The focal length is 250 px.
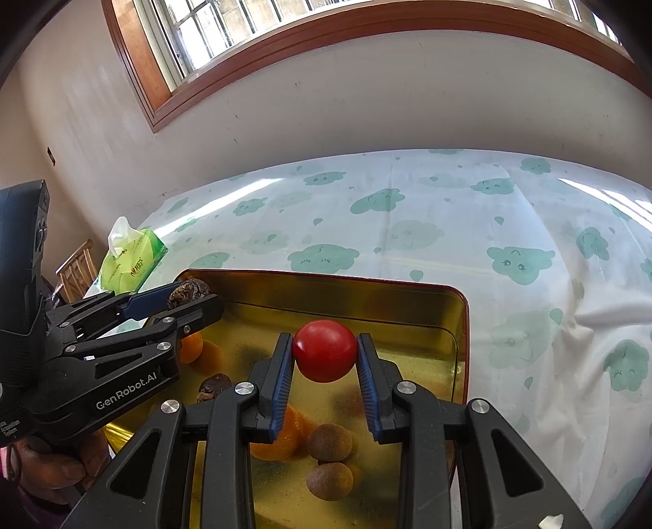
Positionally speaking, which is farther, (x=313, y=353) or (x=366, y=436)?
(x=366, y=436)

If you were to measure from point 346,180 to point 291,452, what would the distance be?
32.9 centimetres

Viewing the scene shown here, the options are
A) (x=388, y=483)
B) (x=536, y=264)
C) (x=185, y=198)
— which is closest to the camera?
(x=388, y=483)

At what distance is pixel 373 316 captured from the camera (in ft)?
0.557

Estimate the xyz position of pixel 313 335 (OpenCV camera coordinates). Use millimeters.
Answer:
(-5, 26, 108)

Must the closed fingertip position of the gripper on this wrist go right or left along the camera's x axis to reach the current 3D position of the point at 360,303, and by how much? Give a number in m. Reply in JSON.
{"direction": "right", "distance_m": 0.022}

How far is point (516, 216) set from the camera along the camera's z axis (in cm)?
20.3

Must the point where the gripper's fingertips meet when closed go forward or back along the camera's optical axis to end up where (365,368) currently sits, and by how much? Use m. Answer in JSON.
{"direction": "back", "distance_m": 0.038}

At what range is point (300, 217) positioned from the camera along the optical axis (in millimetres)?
306

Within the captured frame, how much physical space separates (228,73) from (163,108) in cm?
29.5

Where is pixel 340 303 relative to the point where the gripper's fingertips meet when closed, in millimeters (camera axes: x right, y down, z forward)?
(10, -19, 42)

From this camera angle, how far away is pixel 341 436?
0.113m

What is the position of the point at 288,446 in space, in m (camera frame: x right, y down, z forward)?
(-0.020, 0.094, 0.115)

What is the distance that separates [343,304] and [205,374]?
0.436ft

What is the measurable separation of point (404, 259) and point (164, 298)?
0.658 feet

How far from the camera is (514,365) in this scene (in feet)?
0.399

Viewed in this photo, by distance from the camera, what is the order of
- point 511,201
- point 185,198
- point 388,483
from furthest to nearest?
point 185,198 > point 511,201 > point 388,483

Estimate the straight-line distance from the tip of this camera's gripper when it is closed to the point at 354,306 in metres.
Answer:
0.046

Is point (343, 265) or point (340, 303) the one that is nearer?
point (340, 303)

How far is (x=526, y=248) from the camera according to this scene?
0.573 feet

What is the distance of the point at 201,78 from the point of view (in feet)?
1.405

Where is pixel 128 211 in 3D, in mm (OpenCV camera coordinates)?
(-1123, -373, 1068)

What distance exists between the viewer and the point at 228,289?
21.1 centimetres

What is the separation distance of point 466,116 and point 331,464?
0.543 meters

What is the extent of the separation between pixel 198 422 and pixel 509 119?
1.901 feet

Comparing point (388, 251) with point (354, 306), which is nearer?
point (354, 306)

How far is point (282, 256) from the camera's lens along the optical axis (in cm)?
26.3
